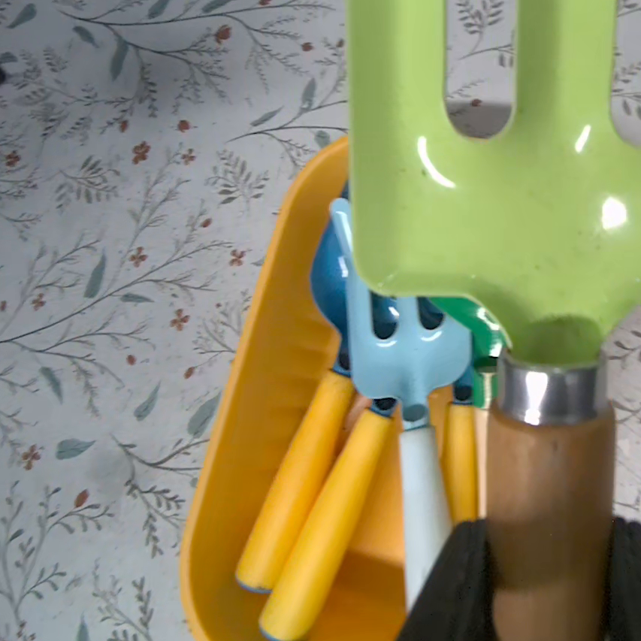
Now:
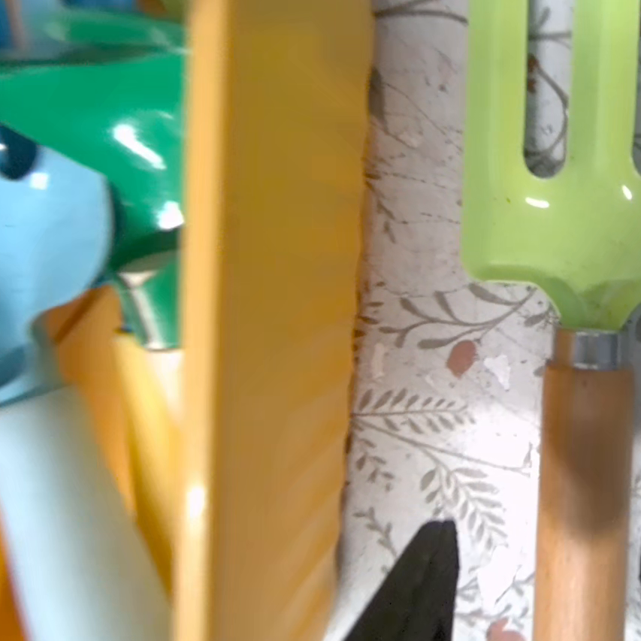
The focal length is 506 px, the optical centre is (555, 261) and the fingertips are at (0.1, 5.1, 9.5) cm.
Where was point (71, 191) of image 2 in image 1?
[452, 336]
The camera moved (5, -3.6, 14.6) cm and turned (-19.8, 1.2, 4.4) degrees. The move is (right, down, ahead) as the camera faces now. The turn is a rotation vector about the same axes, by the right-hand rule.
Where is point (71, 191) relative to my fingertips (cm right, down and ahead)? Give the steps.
Same point in image 1: (452, 336)
Lens distortion: small
With the camera's turn undone = (452, 336) rotated by (19.8, -1.2, -4.4) degrees = (439, 168)
Parallax in x = 439 − 71 = 368 px
Pixels from centre = 439 − 555 = -116 px
Depth = (focal length × move right − pixels from centre × move ahead) / parallax = (506 × 5 − (-116) × 14.6) / 368 = (2530 − (-1693.6)) / 368 = 4223.6 / 368 = 11.5 cm
Right of the camera = (x − centre x) × depth / focal length = (71 − 555) × 11.5 / 506 = -11.0 cm
Down from the camera = (y − centre y) × depth / focal length = (191 − 261) × 11.5 / 506 = -1.6 cm
From the fingertips = (right, down, depth) − fingertips = (-11.0, -1.6, 11.5) − (0.1, 5.1, 9.5) = (-11.1, -6.7, 2.0) cm
Between the fingers? no
